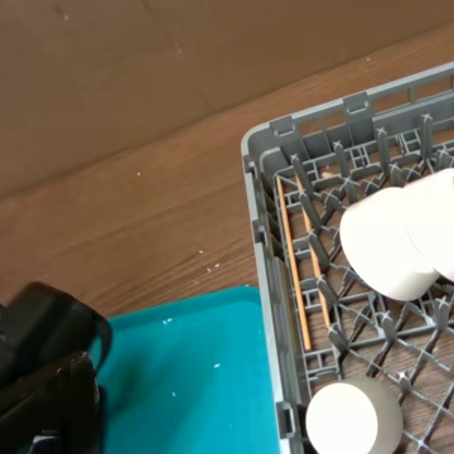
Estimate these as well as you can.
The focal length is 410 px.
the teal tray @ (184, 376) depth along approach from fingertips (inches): 12.0
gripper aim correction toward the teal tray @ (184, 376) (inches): left 5.1, down 12.0
